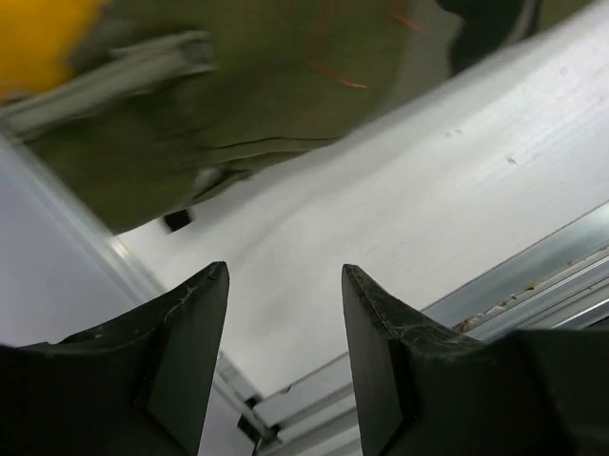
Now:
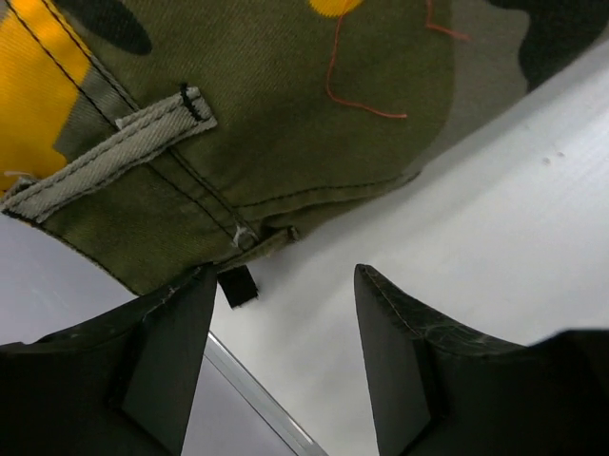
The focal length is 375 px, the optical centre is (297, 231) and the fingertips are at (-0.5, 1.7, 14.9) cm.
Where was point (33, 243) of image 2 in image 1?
out of view
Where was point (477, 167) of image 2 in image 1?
[397, 133]
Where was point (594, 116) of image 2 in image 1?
[487, 104]
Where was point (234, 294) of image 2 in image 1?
[172, 219]
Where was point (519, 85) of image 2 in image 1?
[442, 72]
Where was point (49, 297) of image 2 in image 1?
out of view
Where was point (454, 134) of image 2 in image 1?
[390, 104]
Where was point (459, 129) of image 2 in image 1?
[394, 101]
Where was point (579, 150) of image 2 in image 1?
[473, 129]
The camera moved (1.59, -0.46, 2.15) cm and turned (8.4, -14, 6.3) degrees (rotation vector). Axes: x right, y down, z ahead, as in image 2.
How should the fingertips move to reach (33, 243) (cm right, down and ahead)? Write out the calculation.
Same point in image 1: out of view, so can't triangulate
Depth by eye ≈ 29.0 cm
Right of the camera ≈ -20.7 cm
Down from the camera ≈ 0.9 cm
From the fingertips = (right, down, depth) − fingertips = (-20.7, 0.9, 29.0) − (-0.5, 1.7, 14.9) = (-20.2, -0.8, 14.1) cm
Between the fingers? no
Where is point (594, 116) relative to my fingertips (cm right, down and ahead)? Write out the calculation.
Same point in image 1: (487, 104)
Lens distortion: small
Without the rotation = (487, 104) rotated by (-8.4, 14, -6.3) degrees = (593, 120)
Parallax in y = 120 − 116 = 4 px, too small to triangulate
Depth by eye ≈ 14.4 cm
Right of the camera ≈ 11.6 cm
Down from the camera ≈ -4.5 cm
From the fingertips = (right, down, depth) − fingertips = (11.6, -4.5, 14.4) − (-0.5, 1.7, 14.9) = (12.1, -6.2, -0.5) cm
Between the fingers? no
